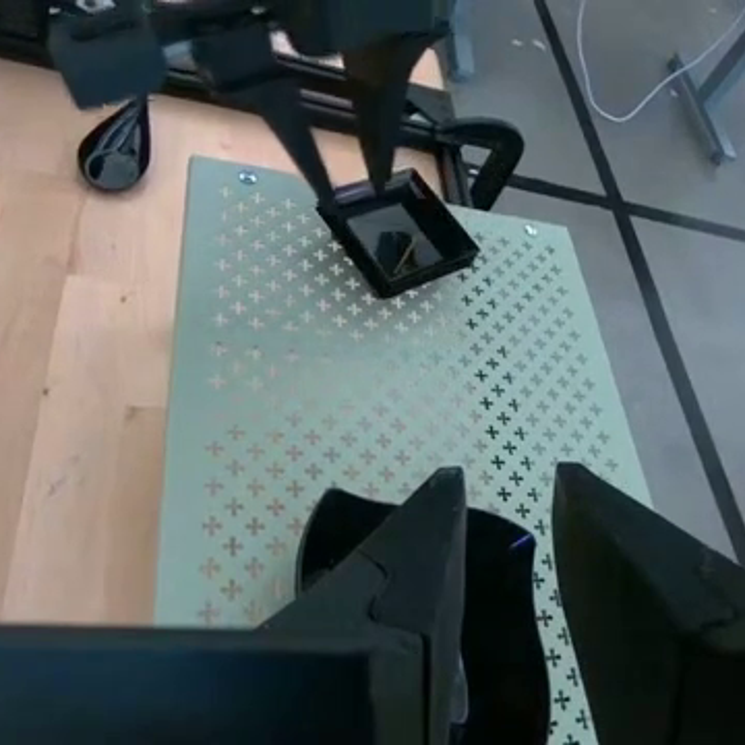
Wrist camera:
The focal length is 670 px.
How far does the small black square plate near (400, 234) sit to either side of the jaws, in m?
Left 0.030 metres
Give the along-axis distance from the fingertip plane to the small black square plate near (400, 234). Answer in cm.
25.5 centimetres
